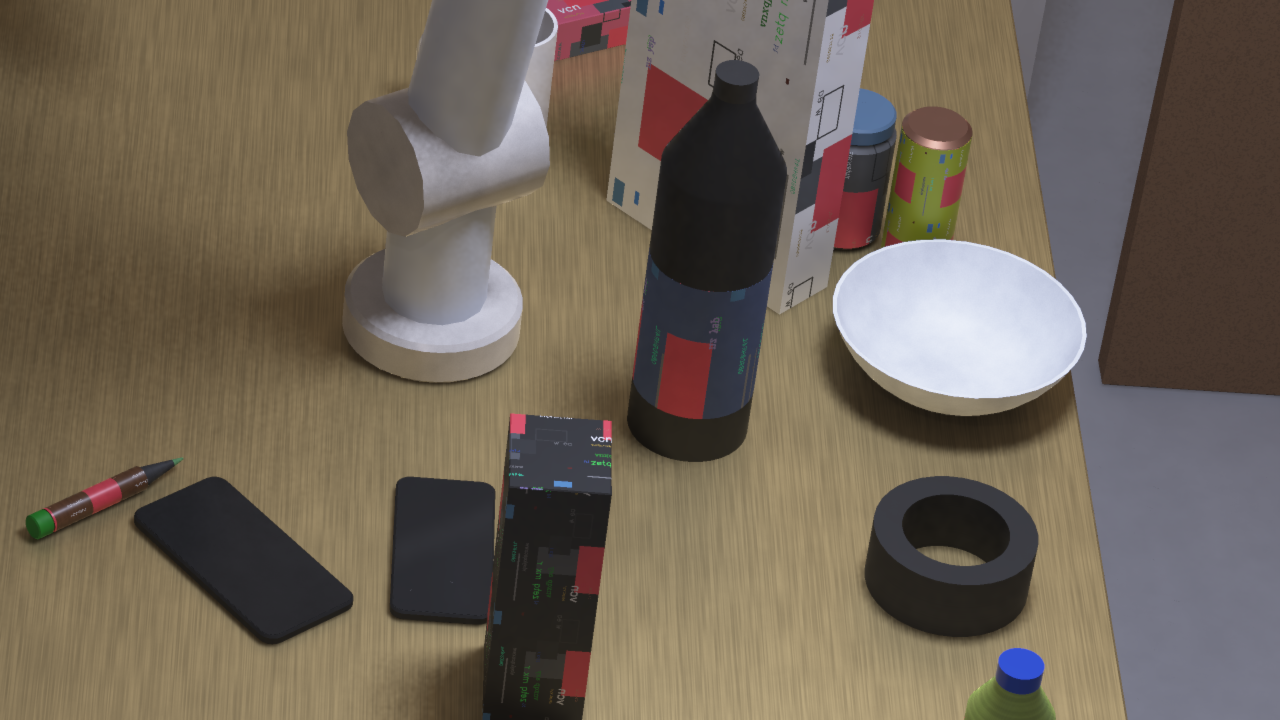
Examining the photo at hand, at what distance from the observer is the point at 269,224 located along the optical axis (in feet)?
11.45

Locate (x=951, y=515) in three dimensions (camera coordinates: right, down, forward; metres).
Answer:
(0.219, 0.110, 3.260)

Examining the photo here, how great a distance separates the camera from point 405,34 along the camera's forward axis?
3.70 m

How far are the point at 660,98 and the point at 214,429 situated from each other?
436 millimetres

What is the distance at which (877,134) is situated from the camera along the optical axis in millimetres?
3472

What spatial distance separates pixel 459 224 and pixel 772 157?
251mm

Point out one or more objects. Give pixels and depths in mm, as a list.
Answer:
- box (547, 567): 3003 mm

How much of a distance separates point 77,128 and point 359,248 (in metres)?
0.25

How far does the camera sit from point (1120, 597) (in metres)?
4.62

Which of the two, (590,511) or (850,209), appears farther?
(850,209)

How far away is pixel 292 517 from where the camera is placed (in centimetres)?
322.8

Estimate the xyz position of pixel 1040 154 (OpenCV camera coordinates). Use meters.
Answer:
(0.451, -0.231, 5.208)

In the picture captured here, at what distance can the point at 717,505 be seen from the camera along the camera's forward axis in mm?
3287

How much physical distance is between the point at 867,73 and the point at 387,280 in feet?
1.80

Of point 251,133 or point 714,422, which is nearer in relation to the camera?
point 714,422

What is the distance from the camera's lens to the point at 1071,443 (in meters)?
3.38

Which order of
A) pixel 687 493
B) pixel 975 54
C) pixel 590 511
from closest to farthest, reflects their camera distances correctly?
pixel 590 511, pixel 687 493, pixel 975 54

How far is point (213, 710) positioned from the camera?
3.07m
